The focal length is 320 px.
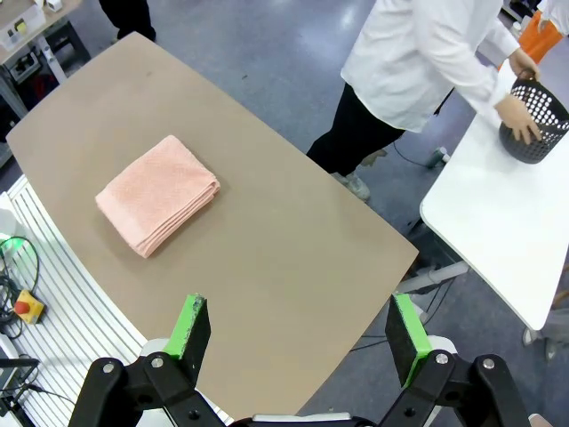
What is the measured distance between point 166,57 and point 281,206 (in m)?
0.638

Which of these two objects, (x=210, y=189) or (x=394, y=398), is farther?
(x=394, y=398)

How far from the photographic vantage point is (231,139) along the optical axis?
830 millimetres

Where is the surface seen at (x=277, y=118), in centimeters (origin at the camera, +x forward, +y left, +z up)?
(192.0, 5.1, 61.1)

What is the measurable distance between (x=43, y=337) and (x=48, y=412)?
23.6 centimetres

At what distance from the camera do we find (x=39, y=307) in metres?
0.708

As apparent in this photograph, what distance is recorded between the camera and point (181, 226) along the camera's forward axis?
736 mm

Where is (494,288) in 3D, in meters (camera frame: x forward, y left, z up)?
(0.793, -0.615, -0.208)

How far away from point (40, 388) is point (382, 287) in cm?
102.8

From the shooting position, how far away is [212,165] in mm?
798

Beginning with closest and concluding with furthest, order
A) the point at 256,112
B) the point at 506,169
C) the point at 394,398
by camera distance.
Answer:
the point at 506,169 → the point at 394,398 → the point at 256,112

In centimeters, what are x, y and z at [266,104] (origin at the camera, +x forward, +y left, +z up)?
(195.1, 12.5, 71.8)

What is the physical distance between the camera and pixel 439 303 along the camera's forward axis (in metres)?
1.643

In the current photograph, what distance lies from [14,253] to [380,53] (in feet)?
4.157

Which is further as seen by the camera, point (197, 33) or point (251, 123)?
point (197, 33)

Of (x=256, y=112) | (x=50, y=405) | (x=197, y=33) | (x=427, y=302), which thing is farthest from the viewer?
(x=197, y=33)

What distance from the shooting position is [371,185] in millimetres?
1849

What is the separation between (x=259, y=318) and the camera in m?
0.687

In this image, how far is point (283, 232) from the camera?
0.760 meters

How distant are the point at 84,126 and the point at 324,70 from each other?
5.792 ft

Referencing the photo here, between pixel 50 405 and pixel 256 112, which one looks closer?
pixel 50 405

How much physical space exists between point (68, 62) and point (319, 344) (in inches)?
105.09

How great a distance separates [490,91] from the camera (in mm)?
641
